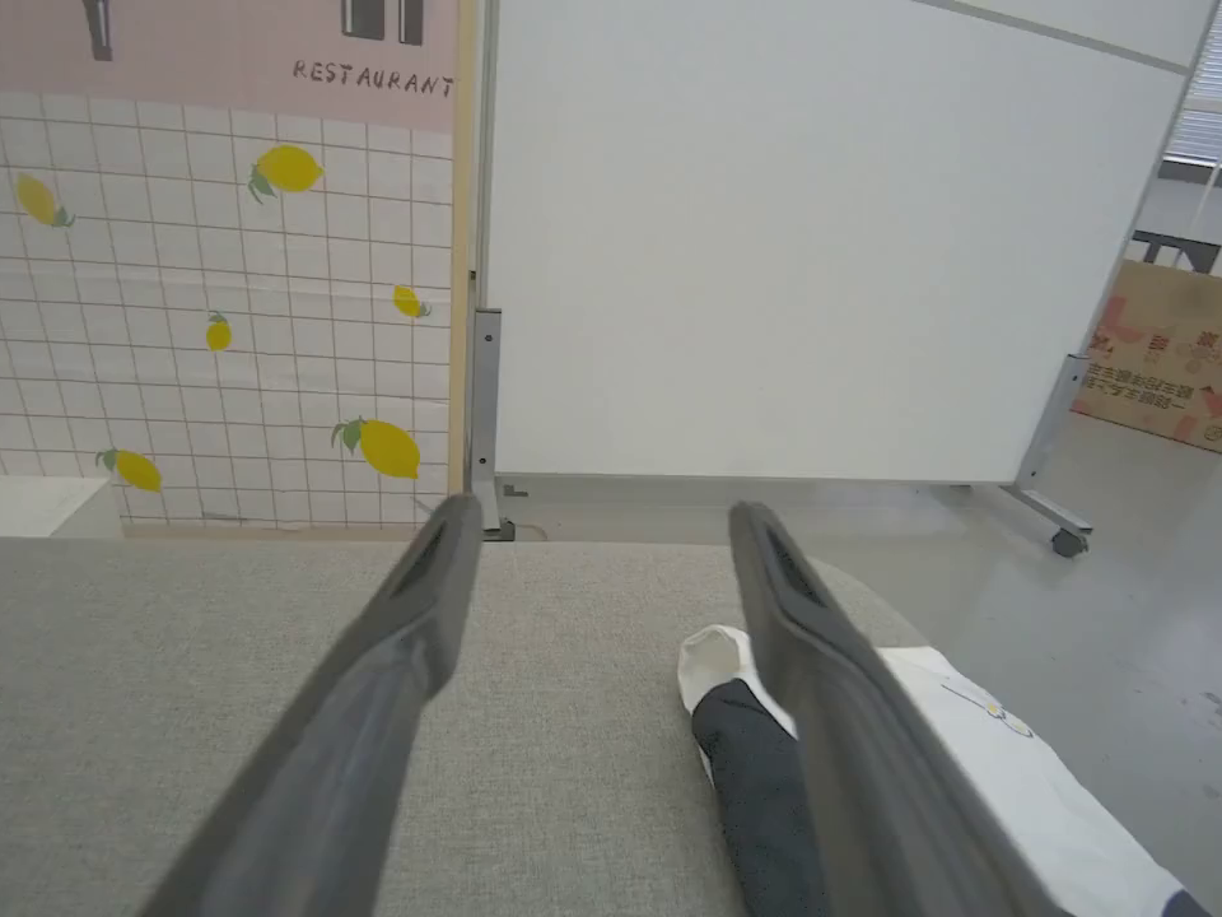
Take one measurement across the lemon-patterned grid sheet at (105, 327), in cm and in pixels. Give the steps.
Real size ≈ 46.6 cm
Opposite edges: (102, 475), (112, 99)
Size in pixels = sqrt((112 - 102)^2 + (475 - 99)^2) = 376 px
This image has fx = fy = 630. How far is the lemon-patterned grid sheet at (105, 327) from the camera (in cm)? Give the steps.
Distance from the camera = focal length * real size / size in pixels = 630 * 46.6 / 376 = 78.1 cm
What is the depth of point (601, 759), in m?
0.27
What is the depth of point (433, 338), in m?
0.81
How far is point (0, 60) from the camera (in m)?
0.62
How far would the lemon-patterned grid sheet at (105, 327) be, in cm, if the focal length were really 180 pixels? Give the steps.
Distance from the camera = focal length * real size / size in pixels = 180 * 46.6 / 376 = 22.3 cm
